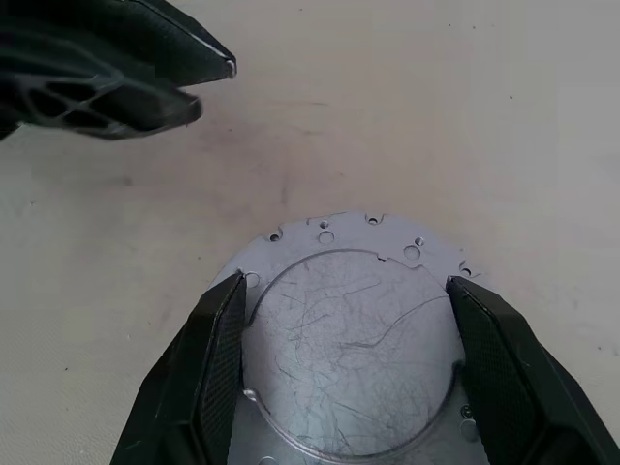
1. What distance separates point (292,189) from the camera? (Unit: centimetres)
16
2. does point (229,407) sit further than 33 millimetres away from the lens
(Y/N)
Y
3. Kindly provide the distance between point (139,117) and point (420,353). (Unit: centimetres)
9
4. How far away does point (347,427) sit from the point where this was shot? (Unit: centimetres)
9
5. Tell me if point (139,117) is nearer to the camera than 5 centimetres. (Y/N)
N
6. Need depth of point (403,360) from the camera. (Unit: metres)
0.09
